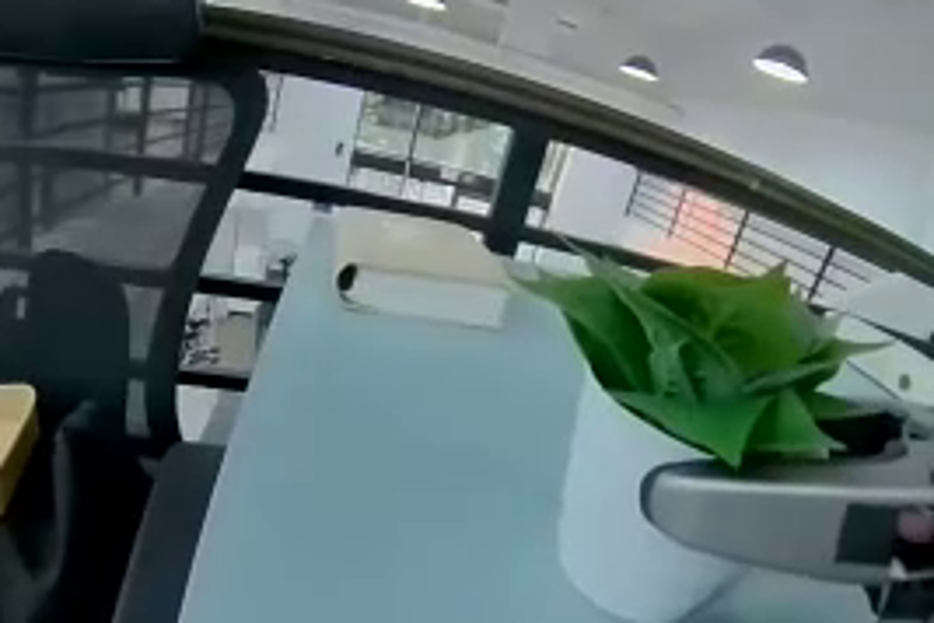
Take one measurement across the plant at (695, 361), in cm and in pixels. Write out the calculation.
True span ≈ 6.0 cm
Edge pixels: (692, 444), (699, 266)
Apparent span = √((699 − 692)² + (444 − 266)²) = 178 px
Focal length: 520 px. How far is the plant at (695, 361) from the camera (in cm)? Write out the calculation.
Distance from the camera = focal length × true span / apparent span = 520 × 6.0 / 178 = 17.5 cm
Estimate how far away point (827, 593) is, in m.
0.269
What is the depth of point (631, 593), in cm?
20.8
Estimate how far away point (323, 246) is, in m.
0.550
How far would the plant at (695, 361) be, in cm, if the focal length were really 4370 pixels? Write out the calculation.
Distance from the camera = focal length × true span / apparent span = 4370 × 6.0 / 178 = 147.3 cm
